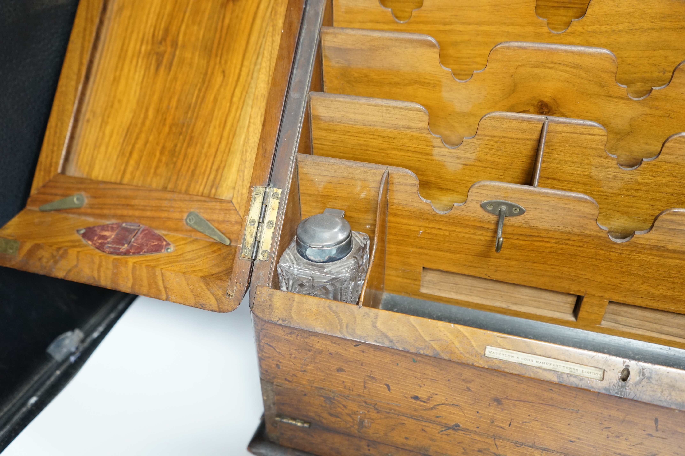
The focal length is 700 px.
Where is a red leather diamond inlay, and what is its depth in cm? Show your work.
Location: (125, 239)
Endpoints: (76, 232), (173, 246)
Apparent size = sqrt((173 - 76)**2 + (246 - 232)**2) = 98 px
Real size ~ 6.1 cm
Depth = focal length * real size / apparent size = 700 * 6.1 / 98 = 43.6 cm
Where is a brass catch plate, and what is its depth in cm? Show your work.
Location: (64, 204)
Endpoints: (38, 209), (85, 199)
Apparent size = sqrt((85 - 38)**2 + (209 - 199)**2) = 48 px
Real size ~ 3.1 cm
Depth = focal length * real size / apparent size = 700 * 3.1 / 48 = 45.2 cm
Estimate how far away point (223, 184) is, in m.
0.433
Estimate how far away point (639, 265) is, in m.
0.390
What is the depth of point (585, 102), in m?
0.405
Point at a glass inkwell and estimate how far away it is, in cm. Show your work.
Location: (325, 258)
Endpoints: (292, 292), (353, 231)
Apparent size = sqrt((353 - 292)**2 + (292 - 231)**2) = 86 px
Real size ~ 4.8 cm
Depth = focal length * real size / apparent size = 700 * 4.8 / 86 = 39.1 cm
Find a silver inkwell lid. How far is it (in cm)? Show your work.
Location: (324, 236)
Endpoints: (297, 248), (351, 227)
Apparent size = sqrt((351 - 297)**2 + (248 - 227)**2) = 58 px
Real size ~ 3.1 cm
Depth = focal length * real size / apparent size = 700 * 3.1 / 58 = 37.4 cm
